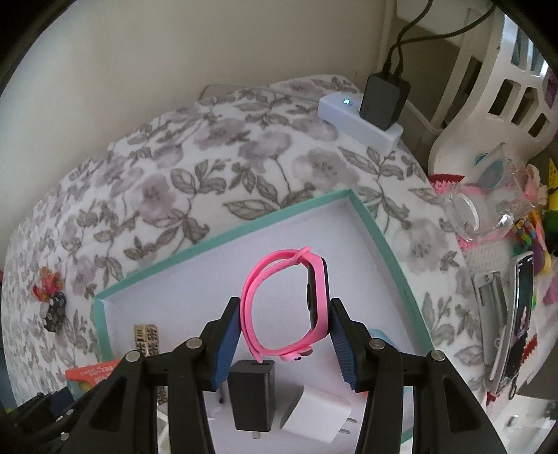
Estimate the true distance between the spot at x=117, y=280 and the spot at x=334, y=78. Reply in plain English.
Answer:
47 centimeters or so.
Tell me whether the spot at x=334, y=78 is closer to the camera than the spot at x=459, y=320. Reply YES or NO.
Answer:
NO.
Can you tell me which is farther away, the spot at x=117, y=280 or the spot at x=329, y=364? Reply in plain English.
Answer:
That would be the spot at x=117, y=280.
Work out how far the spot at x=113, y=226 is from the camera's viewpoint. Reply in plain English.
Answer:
22 centimeters.
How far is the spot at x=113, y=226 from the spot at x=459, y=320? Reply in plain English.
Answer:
Best guess: 43 centimeters.
